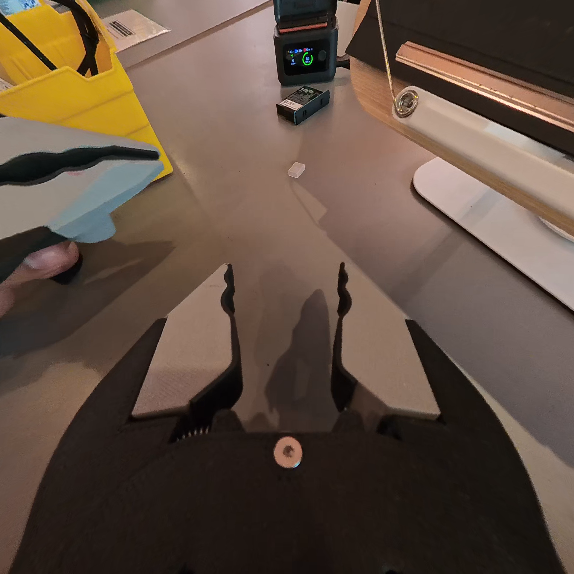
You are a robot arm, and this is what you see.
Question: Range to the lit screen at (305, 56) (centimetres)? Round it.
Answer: 29cm.

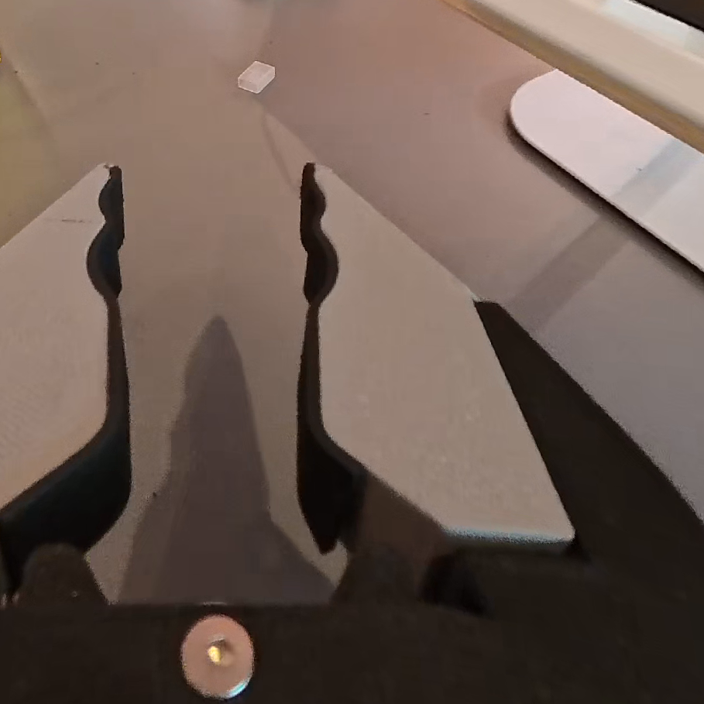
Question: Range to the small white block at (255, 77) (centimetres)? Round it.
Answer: 27cm.

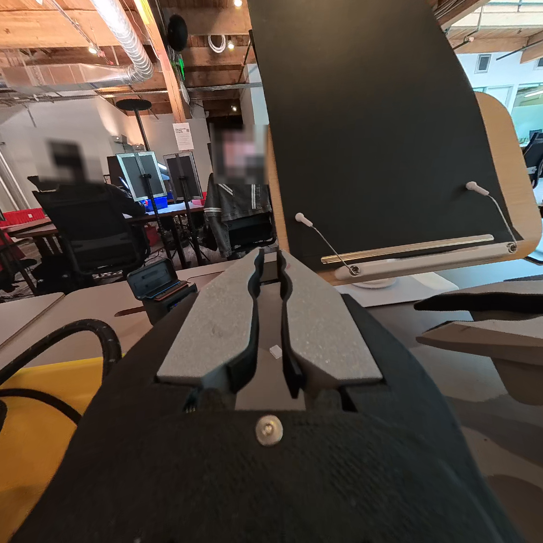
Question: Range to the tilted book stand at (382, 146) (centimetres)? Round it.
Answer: 30cm.

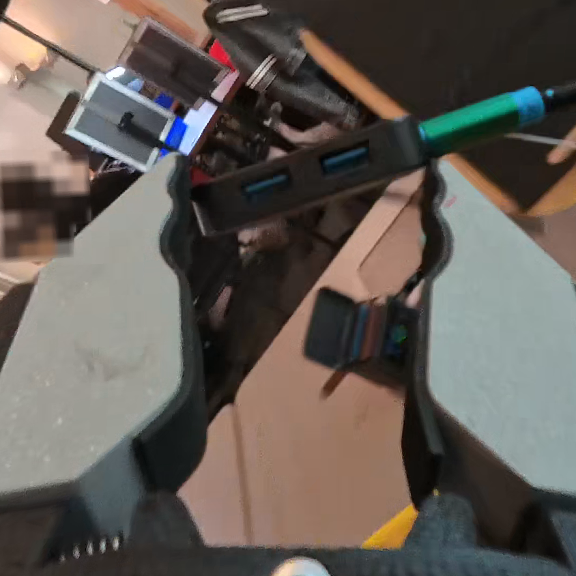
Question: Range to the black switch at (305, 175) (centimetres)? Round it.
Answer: 13cm.

